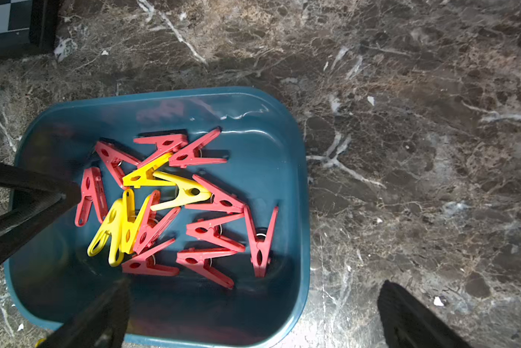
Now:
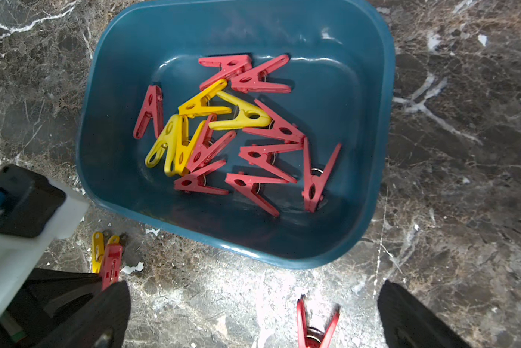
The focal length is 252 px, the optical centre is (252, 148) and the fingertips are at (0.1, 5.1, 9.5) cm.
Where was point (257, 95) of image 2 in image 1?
[195, 169]
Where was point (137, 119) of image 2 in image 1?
[78, 205]
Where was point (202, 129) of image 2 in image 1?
[145, 209]
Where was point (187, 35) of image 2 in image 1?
[119, 121]
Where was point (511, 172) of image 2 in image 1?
[410, 208]
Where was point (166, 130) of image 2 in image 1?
[109, 217]
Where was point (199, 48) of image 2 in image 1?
[133, 129]
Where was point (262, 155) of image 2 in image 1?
[209, 229]
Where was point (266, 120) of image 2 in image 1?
[207, 194]
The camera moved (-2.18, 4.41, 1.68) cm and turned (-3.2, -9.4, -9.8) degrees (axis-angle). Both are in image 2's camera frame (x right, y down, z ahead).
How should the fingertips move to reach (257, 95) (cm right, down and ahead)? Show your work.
Match in image 1: (195, 169)
Lens distortion: small, but non-square pixels can throw off triangulation
Depth ≈ 23.8 cm
Right of the camera ≈ 0.5 cm
Down from the camera ≈ -4.7 cm
From the fingertips = (right, down, depth) - fingertips = (0.5, -4.7, 23.8) - (0.1, 5.1, 9.5) = (0.4, -9.8, 14.3) cm
Between the fingers? no
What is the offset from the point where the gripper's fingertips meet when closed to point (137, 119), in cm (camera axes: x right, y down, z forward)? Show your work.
Match in image 1: (78, 205)
Lens distortion: small, but non-square pixels can throw off triangulation
Depth ≈ 26.8 cm
Right of the camera ≈ -12.2 cm
Down from the camera ≈ -2.9 cm
From the fingertips = (right, down, depth) - fingertips = (-12.2, -2.9, 26.8) - (0.1, 5.1, 9.5) = (-12.3, -8.0, 17.3) cm
Between the fingers? no
